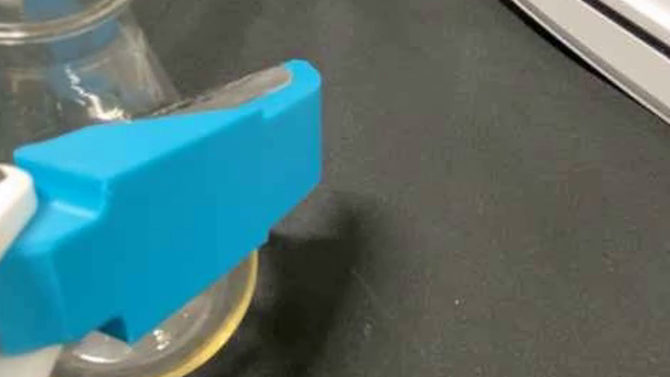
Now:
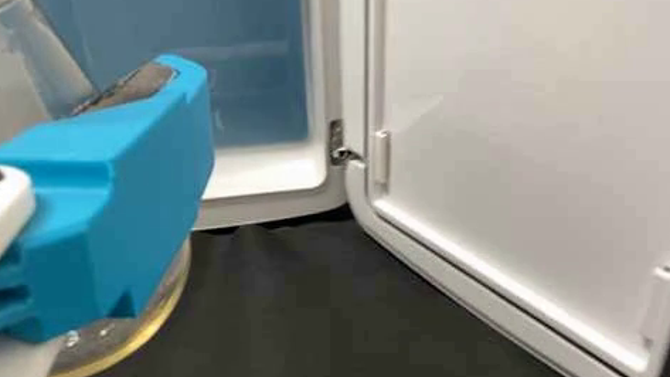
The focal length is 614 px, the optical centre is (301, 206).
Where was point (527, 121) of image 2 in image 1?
out of view
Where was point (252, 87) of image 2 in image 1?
out of view
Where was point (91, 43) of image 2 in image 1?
out of view
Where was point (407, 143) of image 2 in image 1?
out of view
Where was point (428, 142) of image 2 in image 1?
out of view
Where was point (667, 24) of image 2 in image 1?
out of view
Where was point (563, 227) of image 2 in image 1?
out of view
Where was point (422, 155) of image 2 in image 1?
out of view
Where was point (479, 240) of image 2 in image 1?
out of view
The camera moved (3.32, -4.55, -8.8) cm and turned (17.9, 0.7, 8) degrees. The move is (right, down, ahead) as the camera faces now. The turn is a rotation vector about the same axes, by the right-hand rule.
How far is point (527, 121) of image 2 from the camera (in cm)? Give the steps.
Same point in image 1: out of view, so can't triangulate
Depth ≈ 28.6 cm
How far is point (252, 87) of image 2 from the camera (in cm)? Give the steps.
Same point in image 1: out of view, so can't triangulate
Depth ≈ 62.4 cm
